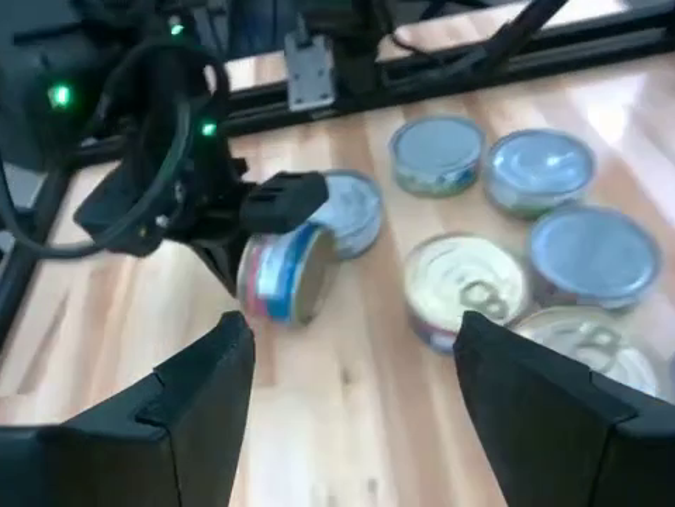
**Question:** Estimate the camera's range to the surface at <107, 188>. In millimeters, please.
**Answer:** approximately 273 millimeters

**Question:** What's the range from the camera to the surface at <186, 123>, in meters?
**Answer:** approximately 0.264 meters

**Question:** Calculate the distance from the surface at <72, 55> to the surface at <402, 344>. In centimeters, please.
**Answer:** approximately 27.5 centimeters

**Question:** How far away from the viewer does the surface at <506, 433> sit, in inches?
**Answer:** approximately 3.3 inches

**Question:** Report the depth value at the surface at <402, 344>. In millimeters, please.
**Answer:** approximately 345 millimeters

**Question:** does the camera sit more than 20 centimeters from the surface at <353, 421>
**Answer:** yep

